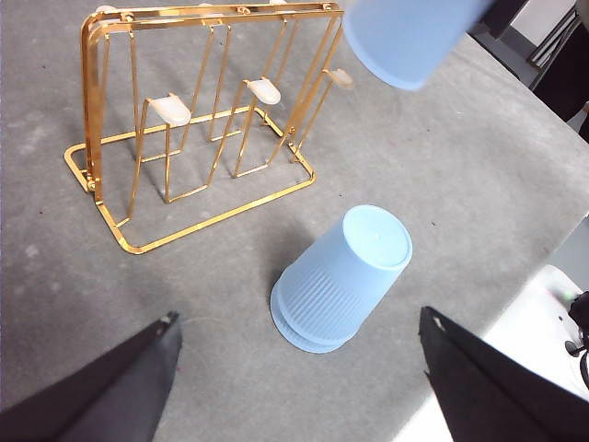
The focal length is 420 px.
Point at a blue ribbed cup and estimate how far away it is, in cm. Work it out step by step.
Position in the image: (326, 294)
Edge pixels: (305, 251), (376, 304)
Span in the image = √((376 - 305)² + (304 - 251)²) = 89 px
True span ≈ 7.0 cm
Distance = focal length × true span / span in the image = 420 × 7.0 / 89 = 33.0 cm
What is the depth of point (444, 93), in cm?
73.0
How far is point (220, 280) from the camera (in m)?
0.38
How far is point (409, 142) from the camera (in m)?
0.61
